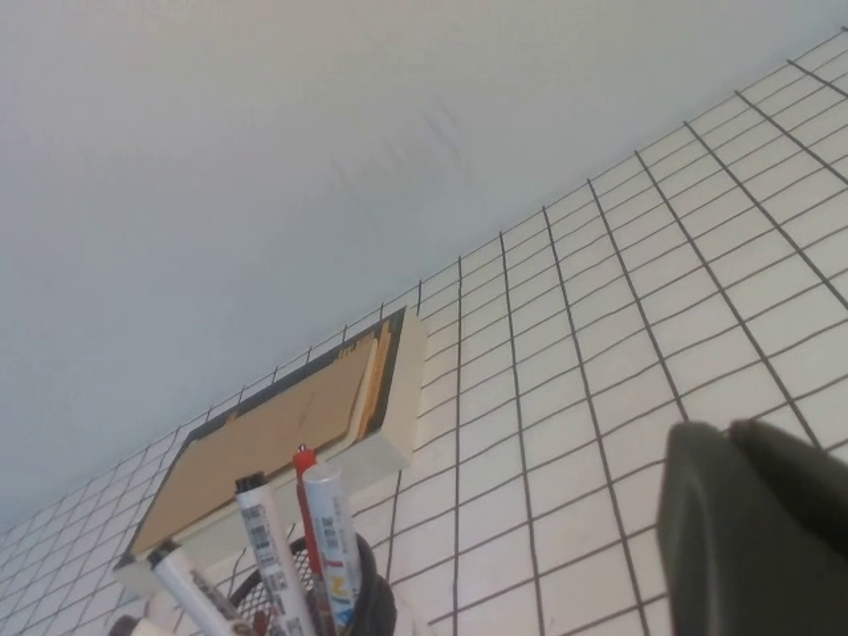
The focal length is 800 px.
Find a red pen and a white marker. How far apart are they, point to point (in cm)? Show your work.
Red pen: pixel (305, 457), depth ≈ 31.7 cm
White marker: pixel (263, 524), depth ≈ 33.9 cm
Gap in the image plane ≈ 3.8 cm
Depth gap = 33.9 − 31.7 = 2.2 cm
Distance = √(gap in the image plane² + depth gap²) = √(3.8² + 2.2²) = 4.4 cm
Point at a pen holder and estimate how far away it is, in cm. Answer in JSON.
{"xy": [375, 612], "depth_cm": 30.3}
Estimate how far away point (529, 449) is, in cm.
48.0
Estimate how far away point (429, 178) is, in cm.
76.7
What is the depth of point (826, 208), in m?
0.488
